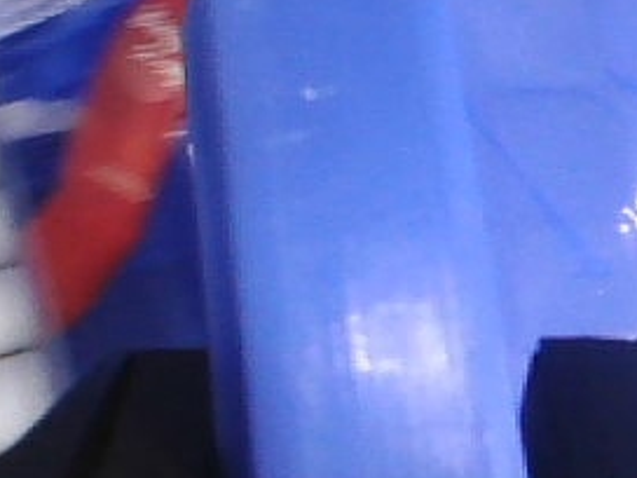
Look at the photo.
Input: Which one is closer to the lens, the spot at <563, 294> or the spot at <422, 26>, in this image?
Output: The spot at <422, 26>
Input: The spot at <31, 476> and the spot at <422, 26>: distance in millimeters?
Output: Approximately 45 millimetres
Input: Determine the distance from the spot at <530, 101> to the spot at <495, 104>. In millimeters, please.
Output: Approximately 10 millimetres
